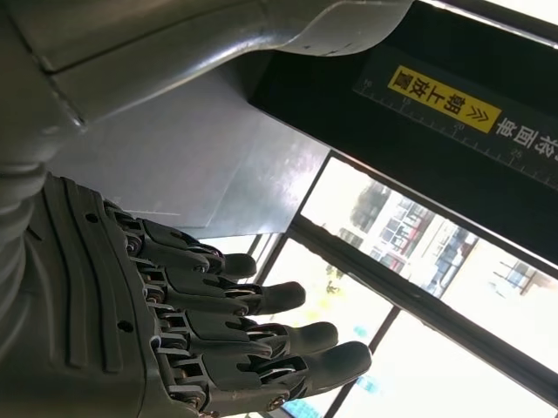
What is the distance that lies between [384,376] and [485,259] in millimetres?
1075

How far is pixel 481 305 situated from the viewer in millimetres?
2469

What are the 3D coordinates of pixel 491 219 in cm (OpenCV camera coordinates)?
(16.8, 0.9, 29.0)

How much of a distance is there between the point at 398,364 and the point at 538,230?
8.632 feet

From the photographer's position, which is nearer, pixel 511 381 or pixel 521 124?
pixel 521 124

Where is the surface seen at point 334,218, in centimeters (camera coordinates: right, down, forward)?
(42.7, 7.1, 287.4)

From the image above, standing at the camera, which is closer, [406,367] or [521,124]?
[521,124]

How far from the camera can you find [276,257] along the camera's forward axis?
3.013 meters

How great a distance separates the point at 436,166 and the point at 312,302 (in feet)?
8.879

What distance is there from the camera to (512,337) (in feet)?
7.823

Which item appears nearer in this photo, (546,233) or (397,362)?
(546,233)

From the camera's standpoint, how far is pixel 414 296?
2.612 metres

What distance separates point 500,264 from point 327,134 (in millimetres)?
2596

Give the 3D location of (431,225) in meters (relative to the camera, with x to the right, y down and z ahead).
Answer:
(1.084, 0.115, 2.634)

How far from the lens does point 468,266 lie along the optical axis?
252.3 centimetres

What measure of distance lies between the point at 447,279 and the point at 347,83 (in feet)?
8.385

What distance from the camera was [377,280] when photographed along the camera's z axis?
8.850ft

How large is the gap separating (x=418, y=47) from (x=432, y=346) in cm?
264.3

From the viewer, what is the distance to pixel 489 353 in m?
2.398

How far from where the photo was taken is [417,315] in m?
2.564

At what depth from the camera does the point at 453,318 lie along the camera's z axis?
98.82 inches
